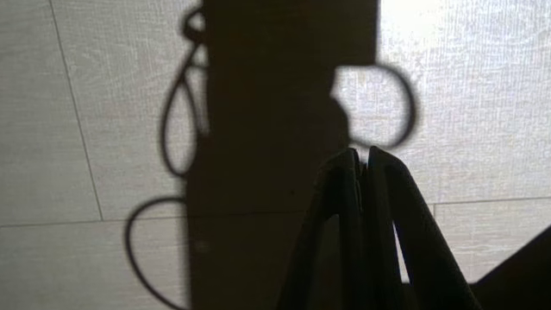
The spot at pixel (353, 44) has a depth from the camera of seventeen inches.
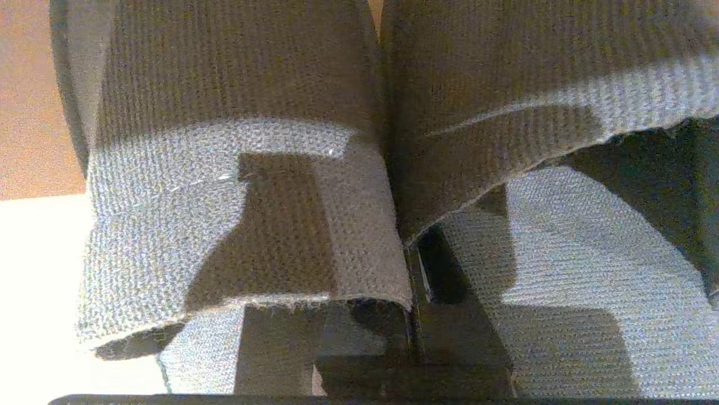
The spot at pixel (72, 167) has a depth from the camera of five inches.
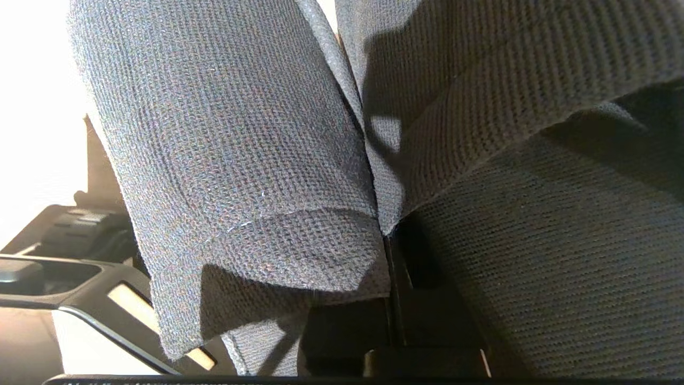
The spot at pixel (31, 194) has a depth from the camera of twenty inches.
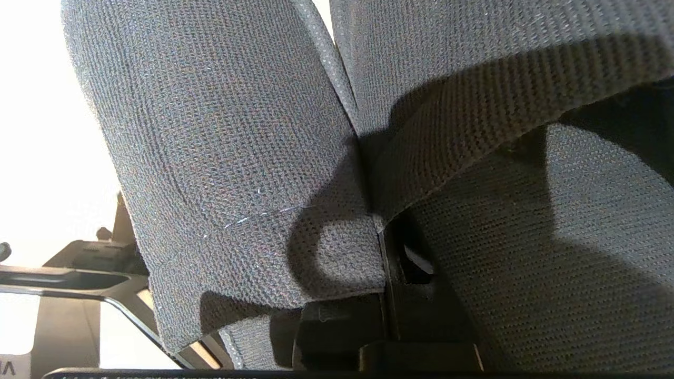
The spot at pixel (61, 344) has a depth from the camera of thirteen inches.
